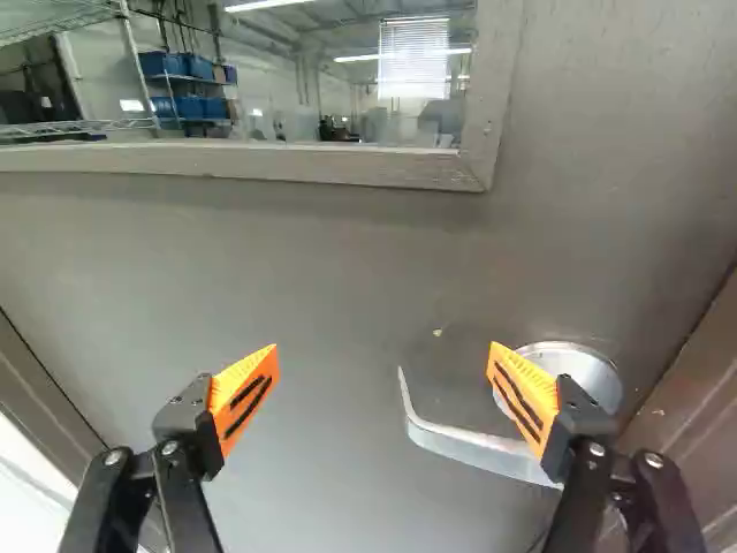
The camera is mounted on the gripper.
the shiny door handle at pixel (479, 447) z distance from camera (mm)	173
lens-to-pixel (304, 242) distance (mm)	224
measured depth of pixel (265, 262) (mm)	247
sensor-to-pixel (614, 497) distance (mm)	102
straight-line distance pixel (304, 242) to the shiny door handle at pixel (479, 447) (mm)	192
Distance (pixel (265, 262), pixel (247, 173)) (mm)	76
